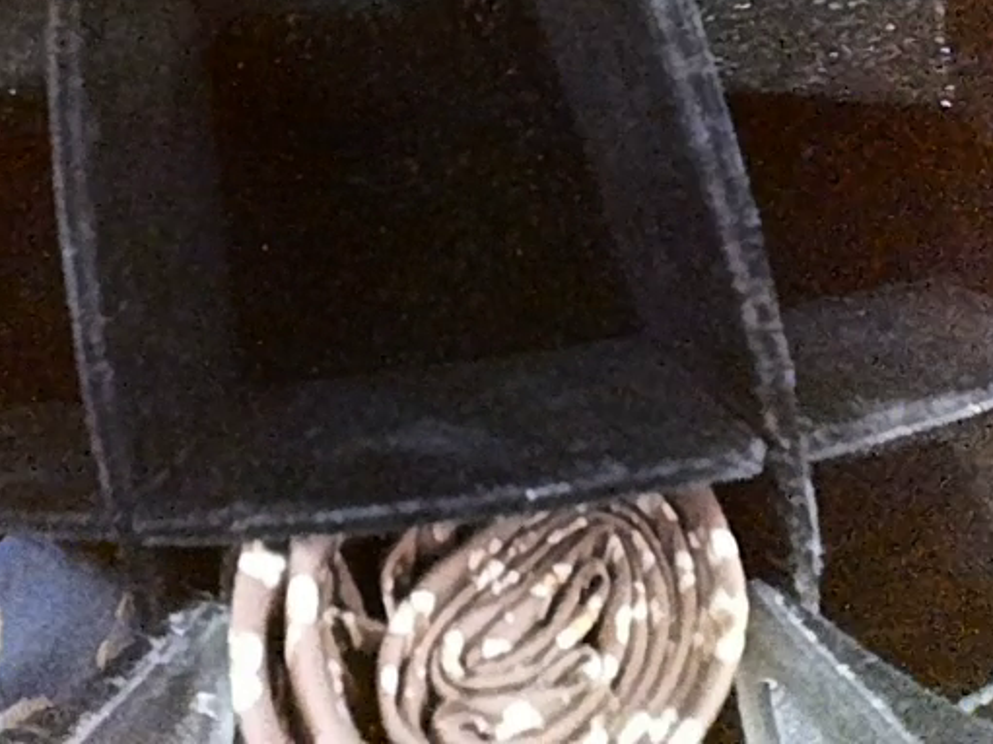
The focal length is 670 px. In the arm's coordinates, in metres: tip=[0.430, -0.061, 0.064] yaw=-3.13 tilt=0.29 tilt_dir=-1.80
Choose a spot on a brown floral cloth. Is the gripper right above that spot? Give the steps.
Brown floral cloth: pixel (582, 622)
Spot straight below the gripper: (488, 634)
Error right in the image ~ 0.012 m
Error up in the image ~ 0.009 m
Image right, in the arm's axes = (cos(yaw), sin(yaw)) = (cos(-3.13), sin(-3.13)) = (-1.000, -0.012)
Image up, in the arm's axes = (-sin(yaw), cos(yaw)) = (0.012, -1.000)
Move = error right * image right + error up * image up = 0.012 * (-1.000, -0.012) + 0.009 * (0.012, -1.000) = (-0.012, -0.009) m
New position = tip + move = (0.430, -0.061) + (-0.012, -0.009) = (0.418, -0.070) m
Distance to move = sqrt((-0.012)**2 + (-0.009)**2) = 0.015 m
Lined up (within 0.02 m)? 0.015 < 0.02, so yes
